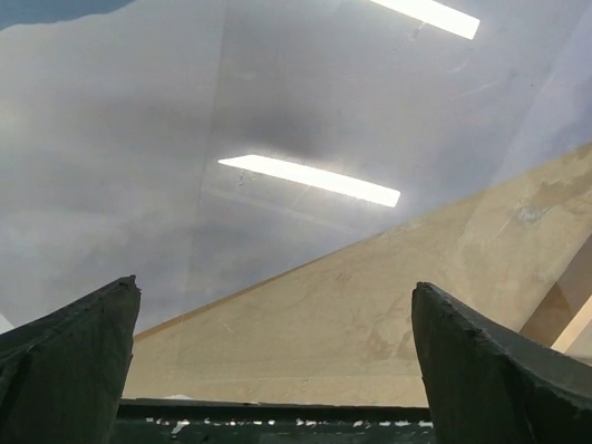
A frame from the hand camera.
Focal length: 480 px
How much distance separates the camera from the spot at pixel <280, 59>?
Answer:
15.9 cm, roughly.
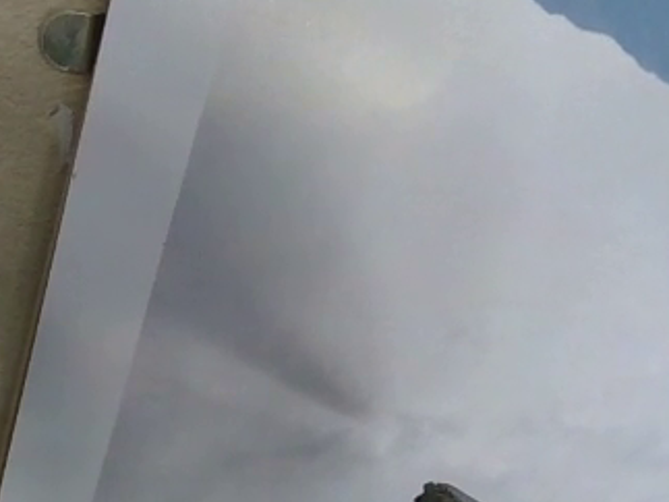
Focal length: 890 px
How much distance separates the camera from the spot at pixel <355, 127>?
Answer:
13.7 cm, roughly.
